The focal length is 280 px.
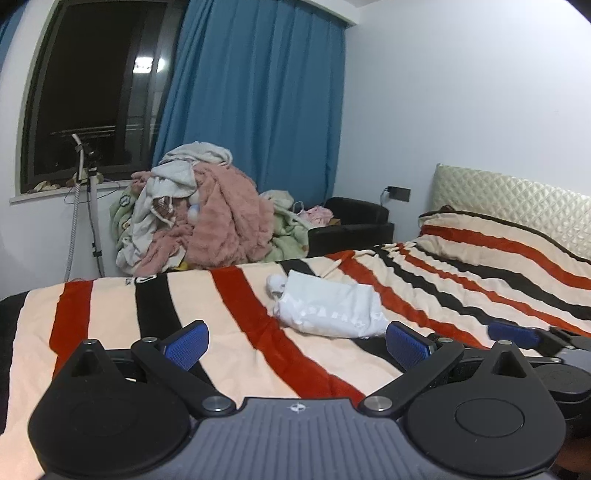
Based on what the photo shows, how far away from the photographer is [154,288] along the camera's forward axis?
0.614 meters

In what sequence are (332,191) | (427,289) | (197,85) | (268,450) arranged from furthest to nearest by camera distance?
1. (332,191)
2. (197,85)
3. (427,289)
4. (268,450)

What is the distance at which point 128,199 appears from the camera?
128.0 centimetres

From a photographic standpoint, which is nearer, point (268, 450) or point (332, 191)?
point (268, 450)

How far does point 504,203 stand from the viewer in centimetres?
108.9

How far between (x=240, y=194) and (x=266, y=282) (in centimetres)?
79.2

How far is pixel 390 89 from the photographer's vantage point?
1.672 metres

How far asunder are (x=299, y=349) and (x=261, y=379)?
0.392ft

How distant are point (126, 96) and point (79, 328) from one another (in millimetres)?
1733

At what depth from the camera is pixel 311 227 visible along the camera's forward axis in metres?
1.653

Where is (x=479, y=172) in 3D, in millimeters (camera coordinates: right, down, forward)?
(984, -459, 1203)

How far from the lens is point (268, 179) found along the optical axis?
6.544 feet

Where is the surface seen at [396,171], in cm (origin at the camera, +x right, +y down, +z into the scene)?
(69.1, -59.8, 176.7)

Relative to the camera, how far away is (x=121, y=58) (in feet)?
3.987

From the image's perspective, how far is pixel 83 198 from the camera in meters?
1.166

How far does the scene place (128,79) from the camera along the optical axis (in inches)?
51.77

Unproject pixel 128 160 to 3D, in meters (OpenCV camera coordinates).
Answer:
(-1.154, -0.665, 1.530)

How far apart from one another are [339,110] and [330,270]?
1.820m

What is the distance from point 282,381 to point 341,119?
2240 millimetres

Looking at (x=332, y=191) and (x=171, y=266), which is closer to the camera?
(x=171, y=266)

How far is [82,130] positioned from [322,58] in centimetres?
195.8

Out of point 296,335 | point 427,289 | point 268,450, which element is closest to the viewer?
point 268,450

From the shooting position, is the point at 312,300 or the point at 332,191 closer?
the point at 312,300
